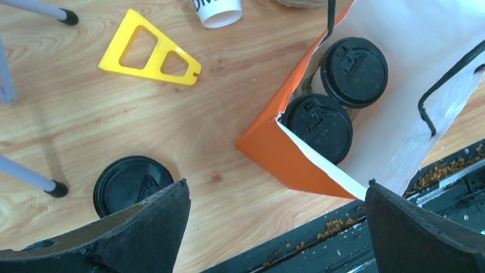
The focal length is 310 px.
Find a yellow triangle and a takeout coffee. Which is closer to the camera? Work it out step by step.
Yellow triangle: pixel (134, 22), depth ≈ 42.3 cm
Takeout coffee: pixel (350, 76), depth ≈ 37.4 cm
Depths: 37.4 < 42.3
Closer to the camera: takeout coffee
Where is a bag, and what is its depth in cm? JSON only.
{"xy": [433, 20], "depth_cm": 31.6}
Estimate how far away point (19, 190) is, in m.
0.388
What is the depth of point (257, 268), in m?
0.470
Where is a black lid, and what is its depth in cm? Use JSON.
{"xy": [134, 177], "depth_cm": 38.0}
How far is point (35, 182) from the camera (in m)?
0.345
